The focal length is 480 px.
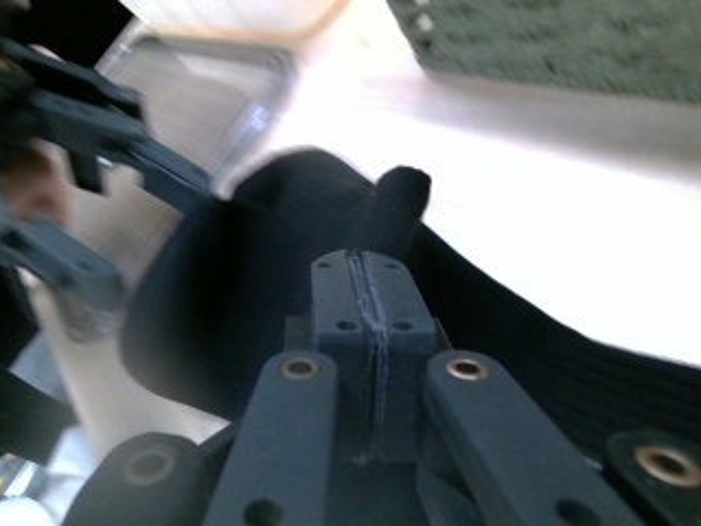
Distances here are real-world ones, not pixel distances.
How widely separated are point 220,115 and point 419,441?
26.1cm

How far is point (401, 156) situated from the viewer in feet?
0.642

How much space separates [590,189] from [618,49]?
0.133 feet

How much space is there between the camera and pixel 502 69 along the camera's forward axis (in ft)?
0.593

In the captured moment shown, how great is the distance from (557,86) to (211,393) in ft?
0.564

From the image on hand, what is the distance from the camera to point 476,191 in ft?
0.556

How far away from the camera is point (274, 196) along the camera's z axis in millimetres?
213

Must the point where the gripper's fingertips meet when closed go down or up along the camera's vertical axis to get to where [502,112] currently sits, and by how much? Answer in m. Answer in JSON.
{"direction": "up", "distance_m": 0.061}

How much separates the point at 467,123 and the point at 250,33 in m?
0.200

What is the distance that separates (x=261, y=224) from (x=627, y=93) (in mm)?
140

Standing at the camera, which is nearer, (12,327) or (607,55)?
(607,55)

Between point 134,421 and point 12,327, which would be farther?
point 12,327

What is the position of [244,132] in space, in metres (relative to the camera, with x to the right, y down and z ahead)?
(-0.061, -0.074, 0.266)

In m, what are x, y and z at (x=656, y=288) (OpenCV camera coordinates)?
(0.078, 0.006, 0.128)

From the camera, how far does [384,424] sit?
81mm

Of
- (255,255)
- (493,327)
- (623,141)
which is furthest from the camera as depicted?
(255,255)

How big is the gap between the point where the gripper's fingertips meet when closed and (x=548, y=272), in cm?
6.6

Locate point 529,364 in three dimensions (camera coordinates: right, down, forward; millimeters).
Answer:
(42, 24, 116)

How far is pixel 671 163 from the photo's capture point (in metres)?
0.140

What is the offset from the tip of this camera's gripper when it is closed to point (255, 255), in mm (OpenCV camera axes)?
(-41, -9, 88)

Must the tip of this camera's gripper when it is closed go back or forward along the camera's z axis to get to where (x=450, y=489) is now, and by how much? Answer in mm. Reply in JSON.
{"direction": "back", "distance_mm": 43}

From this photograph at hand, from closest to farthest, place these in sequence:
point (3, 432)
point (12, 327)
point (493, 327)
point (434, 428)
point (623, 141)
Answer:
point (434, 428)
point (493, 327)
point (623, 141)
point (3, 432)
point (12, 327)

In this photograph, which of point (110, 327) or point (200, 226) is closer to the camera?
point (200, 226)

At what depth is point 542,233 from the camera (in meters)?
0.150

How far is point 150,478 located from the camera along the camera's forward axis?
51 mm

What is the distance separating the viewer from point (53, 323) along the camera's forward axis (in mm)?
278
